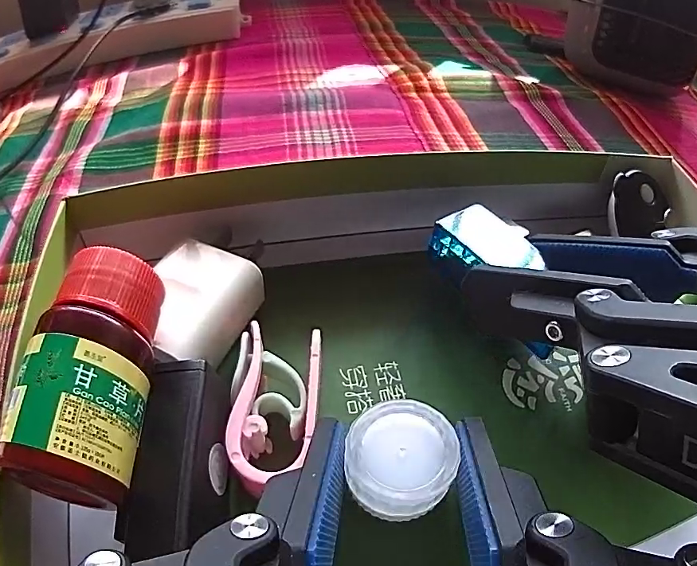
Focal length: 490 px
Operator: distance camera the surface at x=448, y=272
Answer in m. Return JSON.
Robot: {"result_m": 0.156}
Operator: Nearer to camera: the jar near x=402, y=464, or the surface at x=439, y=396? Return JSON.
Robot: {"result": "jar near x=402, y=464"}
Operator: How far back from the lens is the surface at x=679, y=76 (m)? Return JSON.
Robot: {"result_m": 0.286}
Operator: Which one is more in the foreground, the surface at x=410, y=327 or the surface at x=99, y=1? Return JSON.
Robot: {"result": "surface at x=410, y=327"}
Operator: Compute the depth of the surface at x=71, y=30 in camera coordinates. Answer in m. Return JSON.
Robot: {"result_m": 0.291}
